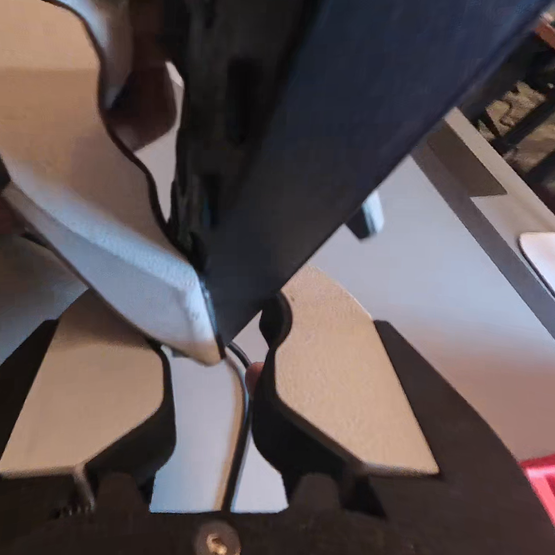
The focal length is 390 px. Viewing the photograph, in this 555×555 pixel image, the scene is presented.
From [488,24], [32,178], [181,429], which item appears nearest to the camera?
[488,24]

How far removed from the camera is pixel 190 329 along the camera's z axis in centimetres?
8.0

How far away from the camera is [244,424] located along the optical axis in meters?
0.200

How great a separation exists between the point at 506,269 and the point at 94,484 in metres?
0.438

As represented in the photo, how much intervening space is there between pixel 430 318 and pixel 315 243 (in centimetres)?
27.9

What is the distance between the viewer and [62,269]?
7.69 inches

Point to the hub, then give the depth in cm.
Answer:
[379,16], 3.9 cm

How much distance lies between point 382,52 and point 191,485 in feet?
0.607

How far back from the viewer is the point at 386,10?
0.127ft

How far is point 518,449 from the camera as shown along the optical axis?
0.289 m

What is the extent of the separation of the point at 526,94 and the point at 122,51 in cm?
347.0

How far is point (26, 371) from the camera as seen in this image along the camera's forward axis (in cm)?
7.2

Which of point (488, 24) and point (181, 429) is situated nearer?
point (488, 24)

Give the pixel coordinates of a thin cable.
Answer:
(242, 429)

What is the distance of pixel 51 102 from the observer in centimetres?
7.0

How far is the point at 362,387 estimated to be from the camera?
0.261 ft

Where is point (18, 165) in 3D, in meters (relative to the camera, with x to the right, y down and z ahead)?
(-0.049, -0.021, 0.065)

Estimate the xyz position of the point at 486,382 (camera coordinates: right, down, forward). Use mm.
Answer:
(150, 77, 312)

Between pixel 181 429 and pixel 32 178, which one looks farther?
pixel 181 429
